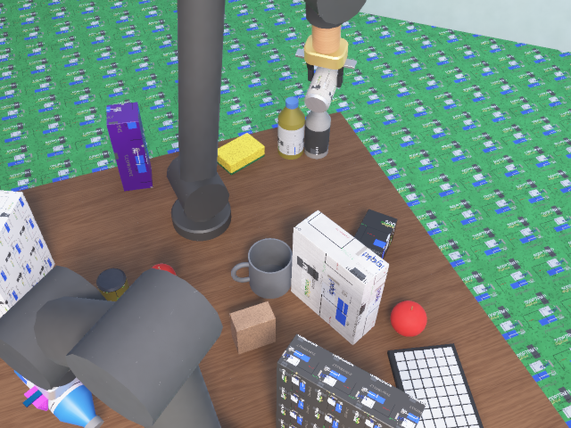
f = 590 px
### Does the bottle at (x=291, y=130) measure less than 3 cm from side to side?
Nope.

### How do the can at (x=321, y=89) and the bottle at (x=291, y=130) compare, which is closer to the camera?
can

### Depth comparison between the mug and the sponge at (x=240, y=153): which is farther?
sponge

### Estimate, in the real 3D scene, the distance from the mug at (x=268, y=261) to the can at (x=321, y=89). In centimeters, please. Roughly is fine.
37

